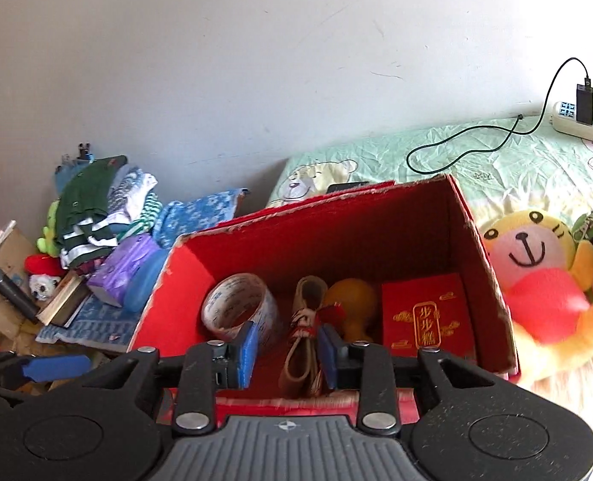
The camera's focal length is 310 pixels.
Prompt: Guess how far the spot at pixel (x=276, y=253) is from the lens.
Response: 348 millimetres

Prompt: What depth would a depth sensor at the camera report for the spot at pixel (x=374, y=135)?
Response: 639 millimetres

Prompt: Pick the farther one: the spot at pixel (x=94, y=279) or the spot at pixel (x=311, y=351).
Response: The spot at pixel (x=94, y=279)

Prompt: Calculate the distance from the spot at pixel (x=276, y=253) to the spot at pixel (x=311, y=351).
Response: 116 millimetres

